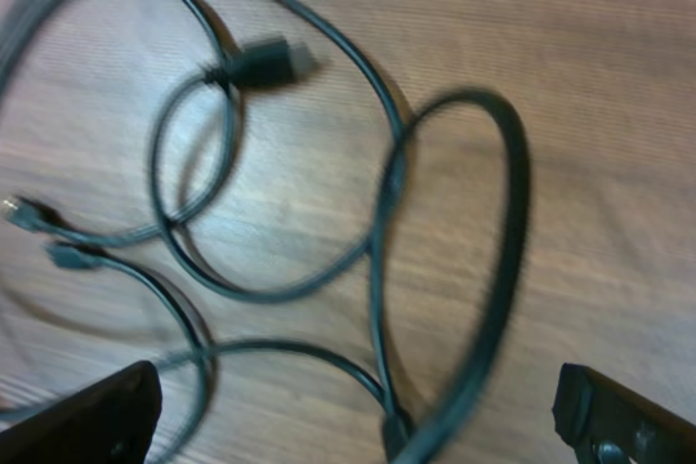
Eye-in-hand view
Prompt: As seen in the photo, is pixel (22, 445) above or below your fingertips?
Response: In the photo, pixel (22, 445) is below the fingertips.

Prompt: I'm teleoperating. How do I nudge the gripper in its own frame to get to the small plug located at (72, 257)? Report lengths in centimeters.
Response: Using the gripper's own axes, the move from the fingertips to the small plug located at (72, 257) is 15.6 centimeters to the left, 3.3 centimeters down and 12.2 centimeters forward.

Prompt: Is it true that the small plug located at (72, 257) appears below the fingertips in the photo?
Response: No.

